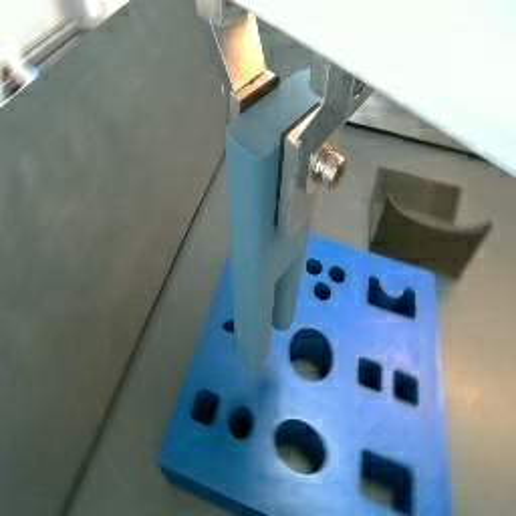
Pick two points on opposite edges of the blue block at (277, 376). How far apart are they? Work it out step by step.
Actual size ≈ 23.5 cm
Endpoints: (188, 376), (440, 376)
Size in pixels = 440 - 188 = 252 px
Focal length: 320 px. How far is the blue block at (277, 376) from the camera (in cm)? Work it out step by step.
Distance from the camera = focal length * actual size / size in pixels = 320 * 23.5 / 252 = 29.8 cm
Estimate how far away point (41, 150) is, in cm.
30.9
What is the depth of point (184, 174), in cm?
45.1
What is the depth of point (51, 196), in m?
0.308
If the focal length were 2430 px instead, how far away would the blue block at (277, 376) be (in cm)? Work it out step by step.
Distance from the camera = focal length * actual size / size in pixels = 2430 * 23.5 / 252 = 226.6 cm
